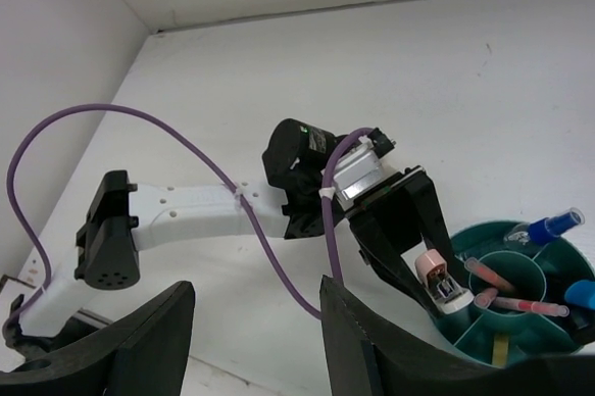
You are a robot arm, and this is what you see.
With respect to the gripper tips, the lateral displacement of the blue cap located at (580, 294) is 27.2 cm to the right.
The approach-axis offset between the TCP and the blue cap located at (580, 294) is 9.9 cm.
